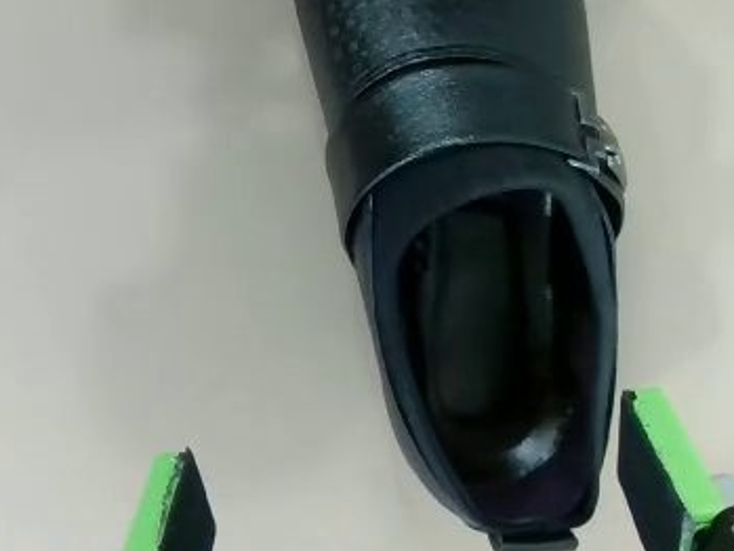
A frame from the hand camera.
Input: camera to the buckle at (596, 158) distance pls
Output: ~18.6cm.
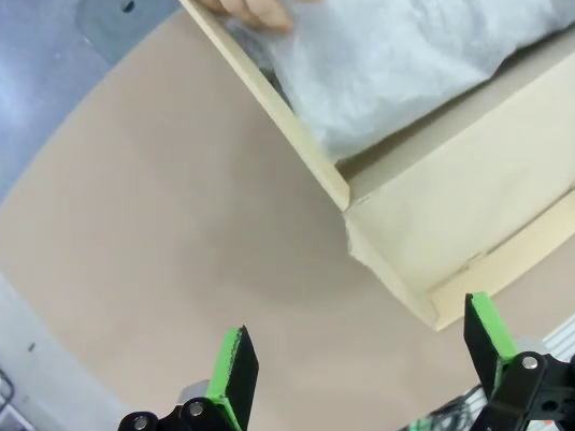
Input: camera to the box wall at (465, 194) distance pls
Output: ~31.0cm.
